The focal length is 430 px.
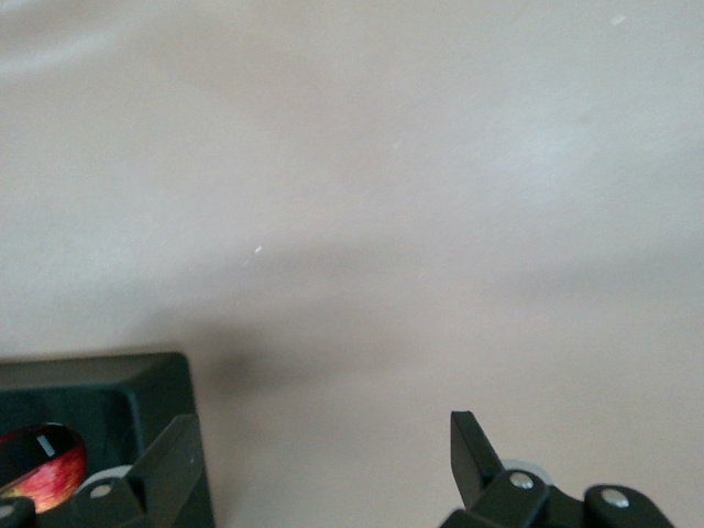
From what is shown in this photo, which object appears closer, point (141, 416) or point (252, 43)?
point (141, 416)

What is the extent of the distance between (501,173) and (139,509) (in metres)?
0.342

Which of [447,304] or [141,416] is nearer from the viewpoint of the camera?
[141,416]

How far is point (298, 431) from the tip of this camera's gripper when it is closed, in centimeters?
27.5

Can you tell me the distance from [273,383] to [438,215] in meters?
0.222

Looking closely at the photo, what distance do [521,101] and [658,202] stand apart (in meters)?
0.140

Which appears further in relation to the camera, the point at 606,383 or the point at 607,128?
the point at 606,383

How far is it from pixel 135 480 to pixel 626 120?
402 millimetres

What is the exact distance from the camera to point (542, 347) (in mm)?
376

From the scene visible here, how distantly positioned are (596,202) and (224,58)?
342 millimetres

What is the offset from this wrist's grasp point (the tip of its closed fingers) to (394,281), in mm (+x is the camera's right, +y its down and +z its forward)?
(46, -46, 219)

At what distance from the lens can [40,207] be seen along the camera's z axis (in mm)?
411

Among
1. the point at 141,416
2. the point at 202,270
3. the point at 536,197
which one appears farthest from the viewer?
the point at 202,270

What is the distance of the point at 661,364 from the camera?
0.366 m

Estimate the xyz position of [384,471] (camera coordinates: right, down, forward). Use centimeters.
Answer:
(2.9, 19.9, 41.0)

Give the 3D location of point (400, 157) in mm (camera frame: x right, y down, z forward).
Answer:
(40, -93, 367)

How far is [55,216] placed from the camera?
0.411 metres

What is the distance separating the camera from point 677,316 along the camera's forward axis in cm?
35.9

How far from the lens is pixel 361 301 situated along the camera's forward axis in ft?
1.275

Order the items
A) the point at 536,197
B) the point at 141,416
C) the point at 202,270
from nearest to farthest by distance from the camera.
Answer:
the point at 141,416, the point at 536,197, the point at 202,270

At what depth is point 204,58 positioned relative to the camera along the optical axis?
0.374m

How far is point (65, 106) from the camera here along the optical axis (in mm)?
394

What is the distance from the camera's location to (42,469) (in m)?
0.354

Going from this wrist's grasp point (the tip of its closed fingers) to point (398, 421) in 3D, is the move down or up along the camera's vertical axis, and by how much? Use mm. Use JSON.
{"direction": "down", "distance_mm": 88}

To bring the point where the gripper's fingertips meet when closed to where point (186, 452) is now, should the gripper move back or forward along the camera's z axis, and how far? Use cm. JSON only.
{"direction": "back", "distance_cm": 2.7}

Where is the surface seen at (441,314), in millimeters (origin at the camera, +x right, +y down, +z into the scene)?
(78, 43, 382)

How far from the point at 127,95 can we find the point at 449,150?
29.6cm
